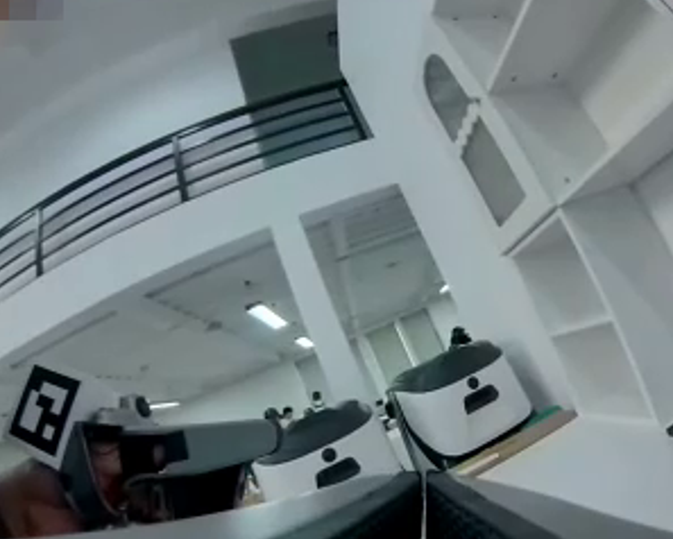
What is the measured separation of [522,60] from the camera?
61.4cm

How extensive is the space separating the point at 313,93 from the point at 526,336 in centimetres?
278.9

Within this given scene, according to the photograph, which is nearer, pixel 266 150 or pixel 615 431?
pixel 615 431

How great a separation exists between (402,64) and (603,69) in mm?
1276

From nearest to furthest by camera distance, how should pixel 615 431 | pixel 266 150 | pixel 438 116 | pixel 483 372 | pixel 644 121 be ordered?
pixel 644 121 < pixel 615 431 < pixel 438 116 < pixel 483 372 < pixel 266 150

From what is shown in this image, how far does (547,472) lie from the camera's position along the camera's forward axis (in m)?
0.555

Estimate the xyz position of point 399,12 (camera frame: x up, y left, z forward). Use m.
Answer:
(1.255, -0.242, 1.455)

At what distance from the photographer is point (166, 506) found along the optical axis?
0.672 ft

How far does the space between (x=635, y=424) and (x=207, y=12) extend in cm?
432.0

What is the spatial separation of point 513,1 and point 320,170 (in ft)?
6.214

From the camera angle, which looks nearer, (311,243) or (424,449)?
(424,449)

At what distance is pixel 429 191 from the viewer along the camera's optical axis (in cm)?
193.1

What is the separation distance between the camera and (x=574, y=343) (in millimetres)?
757

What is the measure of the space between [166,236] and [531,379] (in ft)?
8.380

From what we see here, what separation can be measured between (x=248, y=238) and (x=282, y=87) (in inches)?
68.43

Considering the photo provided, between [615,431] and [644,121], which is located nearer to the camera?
[644,121]

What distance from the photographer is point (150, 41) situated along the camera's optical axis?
122.14 inches

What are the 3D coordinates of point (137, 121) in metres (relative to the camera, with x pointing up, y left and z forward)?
(1.409, 1.954, 3.137)

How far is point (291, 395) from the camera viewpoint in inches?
206.36

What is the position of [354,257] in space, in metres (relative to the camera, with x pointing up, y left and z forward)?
(0.135, -0.189, 3.715)

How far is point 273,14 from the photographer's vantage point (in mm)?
3297

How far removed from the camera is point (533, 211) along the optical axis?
66.5 cm

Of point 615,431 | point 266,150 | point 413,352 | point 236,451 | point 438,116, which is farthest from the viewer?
point 413,352
